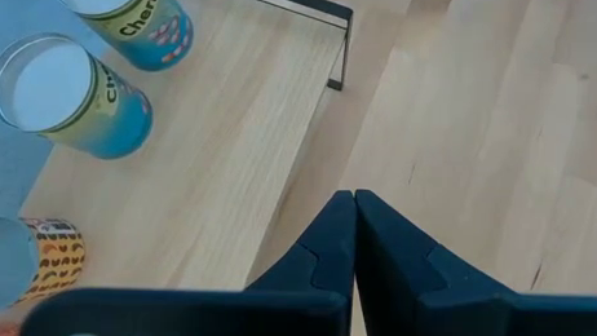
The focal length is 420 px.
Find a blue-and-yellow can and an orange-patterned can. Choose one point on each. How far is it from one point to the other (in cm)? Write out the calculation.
Blue-and-yellow can: at (62, 97), depth ≈ 26.6 cm
Orange-patterned can: at (16, 259), depth ≈ 28.1 cm
Gap across the image ≈ 11.6 cm
Depth gap = 28.1 - 26.6 = 1.5 cm
Distance = √(gap across the image² + depth gap²) = √(11.6² + 1.5²) = 11.7 cm
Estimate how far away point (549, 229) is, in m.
0.47
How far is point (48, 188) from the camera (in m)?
0.35
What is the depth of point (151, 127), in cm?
35.9
